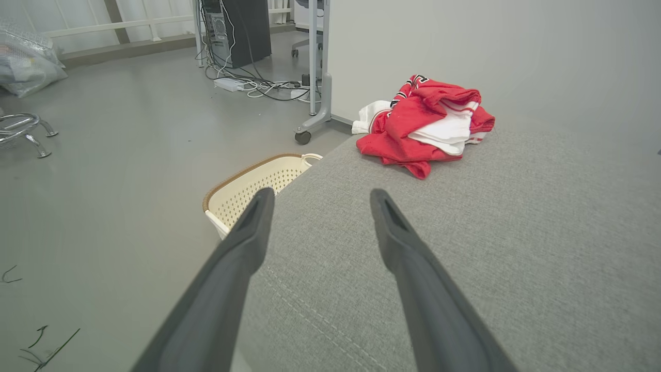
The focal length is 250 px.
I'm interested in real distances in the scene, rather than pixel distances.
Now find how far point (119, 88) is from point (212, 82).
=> 65.1cm
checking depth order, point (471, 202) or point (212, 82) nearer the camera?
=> point (471, 202)
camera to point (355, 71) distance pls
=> 96.1cm
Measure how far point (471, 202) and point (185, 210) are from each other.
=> 83.8cm
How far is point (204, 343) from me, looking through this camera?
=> 5.4cm
